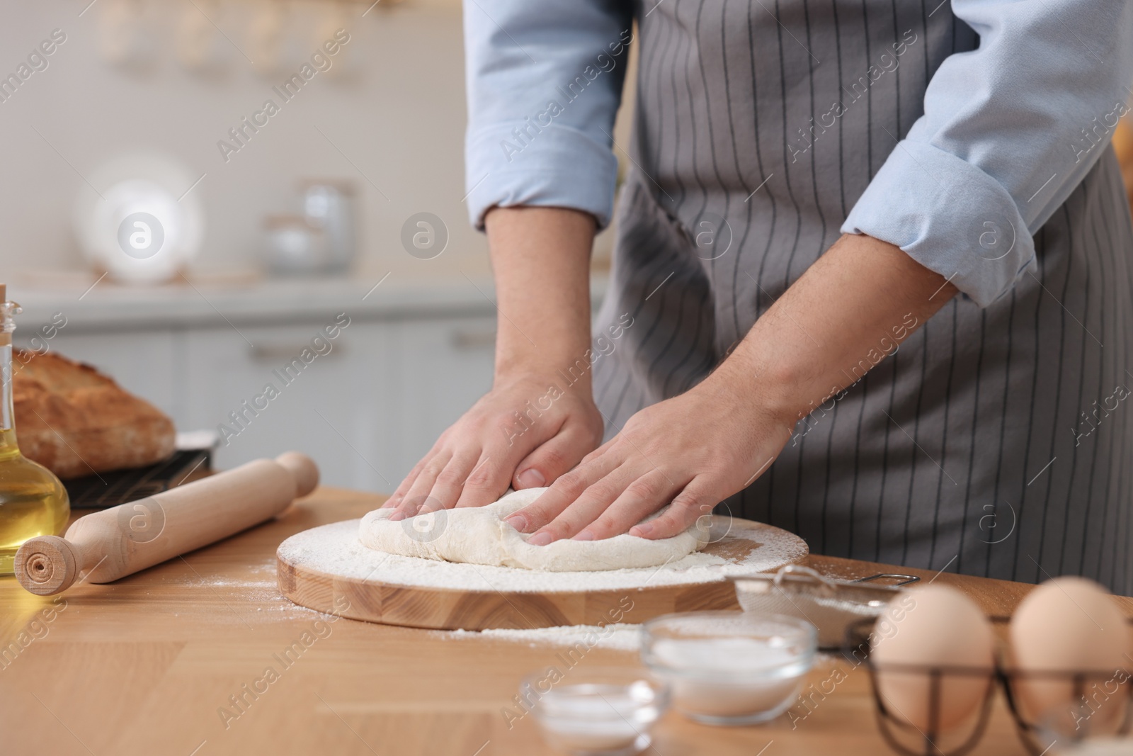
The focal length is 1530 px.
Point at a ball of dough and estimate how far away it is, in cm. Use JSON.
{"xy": [511, 543], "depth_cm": 88.3}
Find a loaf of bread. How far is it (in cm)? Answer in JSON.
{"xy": [83, 419], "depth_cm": 109.8}
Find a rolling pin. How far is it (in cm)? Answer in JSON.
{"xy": [164, 523], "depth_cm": 93.0}
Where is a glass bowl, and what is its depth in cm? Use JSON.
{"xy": [730, 662], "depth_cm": 69.7}
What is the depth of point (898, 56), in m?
1.042
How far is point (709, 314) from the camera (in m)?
1.167
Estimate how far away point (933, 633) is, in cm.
63.6
